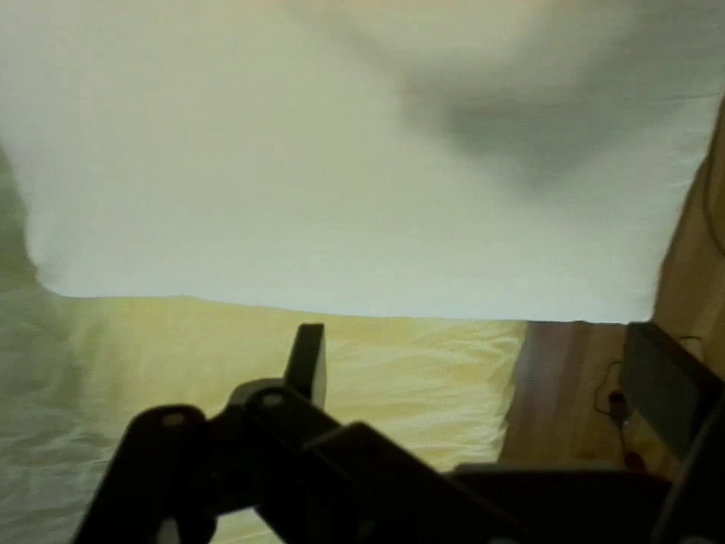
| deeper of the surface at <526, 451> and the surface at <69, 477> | the surface at <526, 451> |
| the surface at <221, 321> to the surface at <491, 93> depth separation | 0.356 m |
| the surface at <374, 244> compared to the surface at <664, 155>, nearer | the surface at <664, 155> |
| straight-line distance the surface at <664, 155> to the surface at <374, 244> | 0.245 m |
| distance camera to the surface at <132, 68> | 0.461 m |
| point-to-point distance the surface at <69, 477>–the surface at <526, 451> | 1.466 m |
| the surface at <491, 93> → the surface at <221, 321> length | 0.501 m |
